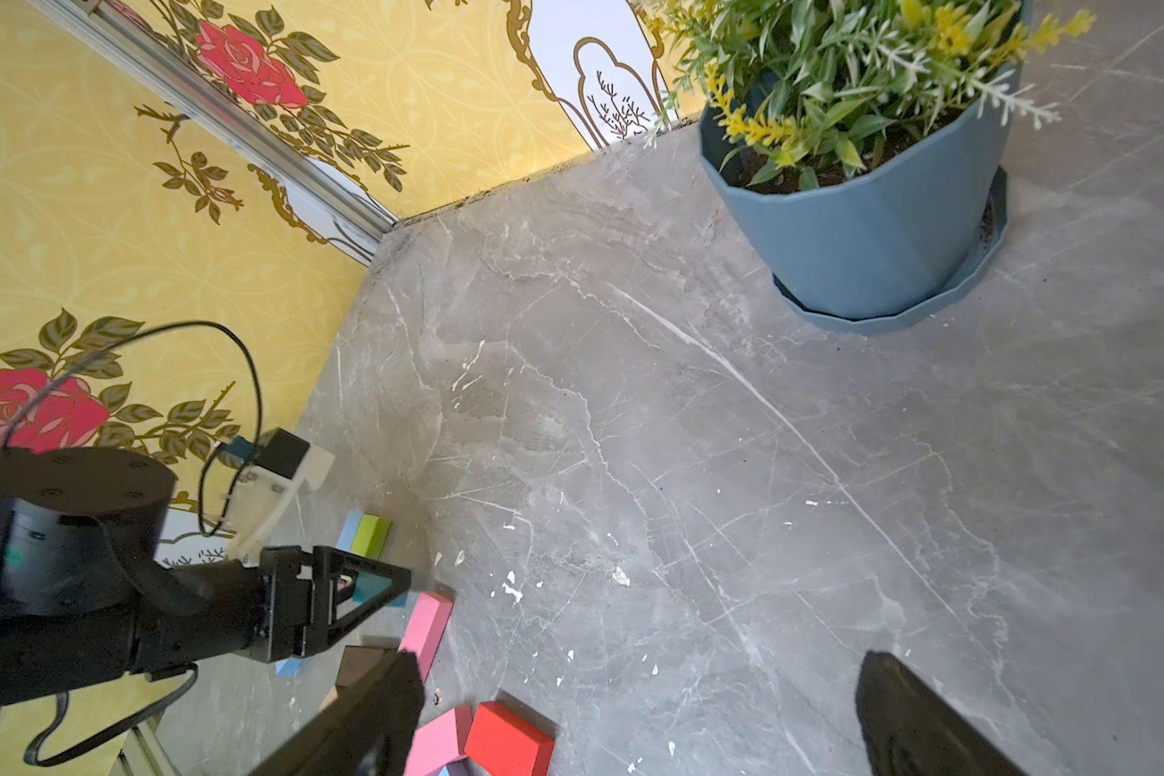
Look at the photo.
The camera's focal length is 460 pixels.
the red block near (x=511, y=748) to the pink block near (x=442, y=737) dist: 0.066 meters.
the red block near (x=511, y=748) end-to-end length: 0.060 meters.
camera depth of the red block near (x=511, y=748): 0.293 meters.
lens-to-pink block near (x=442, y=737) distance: 0.325 meters.
